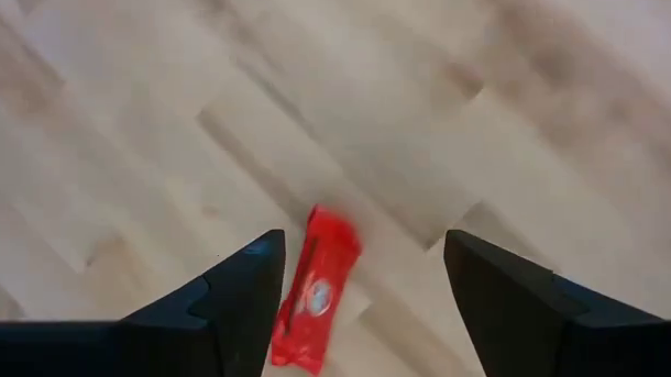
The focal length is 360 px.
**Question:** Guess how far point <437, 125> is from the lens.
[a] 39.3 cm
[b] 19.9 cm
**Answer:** [b]

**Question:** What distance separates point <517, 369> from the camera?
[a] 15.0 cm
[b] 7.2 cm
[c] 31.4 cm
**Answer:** [b]

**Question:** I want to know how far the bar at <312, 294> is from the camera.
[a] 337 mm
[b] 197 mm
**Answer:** [b]

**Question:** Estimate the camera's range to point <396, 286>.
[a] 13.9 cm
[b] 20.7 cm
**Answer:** [b]

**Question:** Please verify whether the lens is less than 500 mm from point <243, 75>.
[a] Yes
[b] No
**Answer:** [a]

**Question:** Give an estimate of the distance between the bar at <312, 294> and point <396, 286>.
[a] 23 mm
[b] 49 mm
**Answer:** [b]

